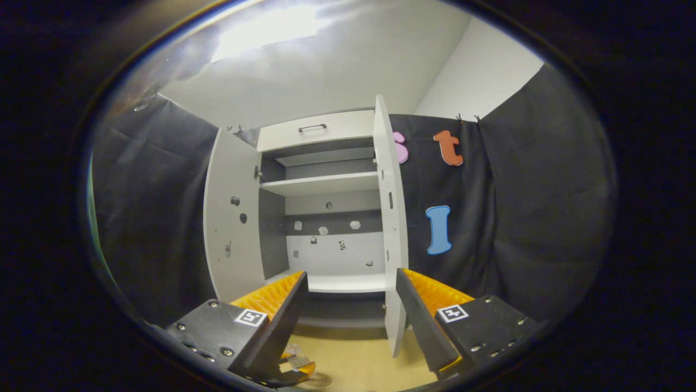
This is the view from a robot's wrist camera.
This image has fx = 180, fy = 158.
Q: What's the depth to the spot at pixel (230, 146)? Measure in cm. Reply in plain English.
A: The spot at pixel (230, 146) is at a depth of 43.1 cm.
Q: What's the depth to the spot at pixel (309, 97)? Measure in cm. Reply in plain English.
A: The spot at pixel (309, 97) is at a depth of 213.9 cm.
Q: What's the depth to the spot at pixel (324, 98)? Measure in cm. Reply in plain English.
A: The spot at pixel (324, 98) is at a depth of 222.4 cm.
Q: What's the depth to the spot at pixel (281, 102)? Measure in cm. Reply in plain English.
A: The spot at pixel (281, 102) is at a depth of 212.8 cm.
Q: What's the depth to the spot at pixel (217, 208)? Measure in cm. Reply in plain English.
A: The spot at pixel (217, 208) is at a depth of 37.6 cm.
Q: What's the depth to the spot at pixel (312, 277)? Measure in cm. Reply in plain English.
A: The spot at pixel (312, 277) is at a depth of 71.7 cm.
